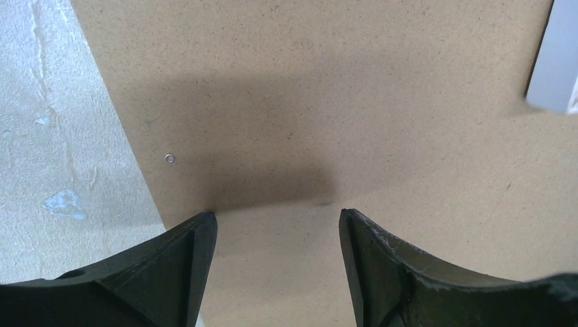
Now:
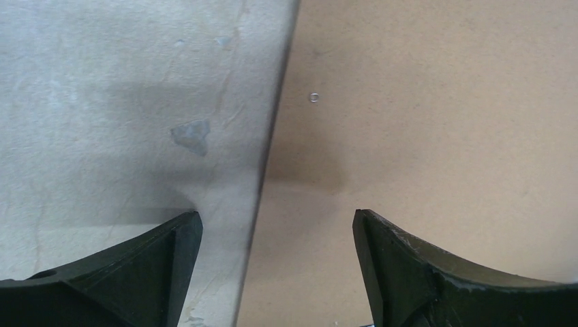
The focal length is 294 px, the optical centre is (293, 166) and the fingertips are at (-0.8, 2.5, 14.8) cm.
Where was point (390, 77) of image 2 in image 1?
[238, 117]
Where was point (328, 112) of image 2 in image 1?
[192, 166]
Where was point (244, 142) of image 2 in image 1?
[117, 198]
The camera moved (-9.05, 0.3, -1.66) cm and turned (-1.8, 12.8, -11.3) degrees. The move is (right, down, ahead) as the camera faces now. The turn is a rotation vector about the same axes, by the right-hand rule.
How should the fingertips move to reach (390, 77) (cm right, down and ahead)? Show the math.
In image 1: (238, 117)
Lens distortion: small
With the camera's turn undone = (238, 117) rotated by (1.8, -12.8, 11.3) degrees = (178, 87)
Shift in x = 178 − 390 = -212 px
Pixels from centre = 178 − 293 = -115 px
Depth = (focal length × move right − pixels from centre × move ahead) / shift = (294 × (-9.05) − (-115) × (-1.66)) / (-212) = (-2660.7 − 190.9) / (-212) = -2851.6 / (-212) = 13.5 cm
Right of the camera = (x − centre x) × depth / focal length = (390 − 293) × 13.5 / 294 = 4.5 cm
Down from the camera = (y − centre y) × depth / focal length = (77 − 166) × 13.5 / 294 = -4.1 cm
Offset = (right, down, depth) − fingertips = (4.5, -4.1, 13.5) − (-0.8, 2.5, 14.8) = (5.3, -6.6, -1.3) cm
Between the fingers? no
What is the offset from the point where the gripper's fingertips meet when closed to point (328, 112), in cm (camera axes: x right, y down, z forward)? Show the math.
In image 1: (192, 166)
Lens distortion: small
With the camera's turn undone = (192, 166) rotated by (1.8, -12.8, 11.3) degrees = (114, 127)
Shift in x = 114 − 328 = -214 px
Pixels from centre = 114 − 293 = -179 px
Depth = (focal length × move right − pixels from centre × move ahead) / shift = (294 × (-9.05) − (-179) × (-1.66)) / (-214) = (-2660.7 − 297.14) / (-214) = -2957.84 / (-214) = 13.8 cm
Right of the camera = (x − centre x) × depth / focal length = (328 − 293) × 13.8 / 294 = 1.6 cm
Down from the camera = (y − centre y) × depth / focal length = (112 − 166) × 13.8 / 294 = -2.5 cm
Offset = (right, down, depth) − fingertips = (1.6, -2.5, 13.8) − (-0.8, 2.5, 14.8) = (2.4, -5.0, -1.0) cm
Between the fingers? no
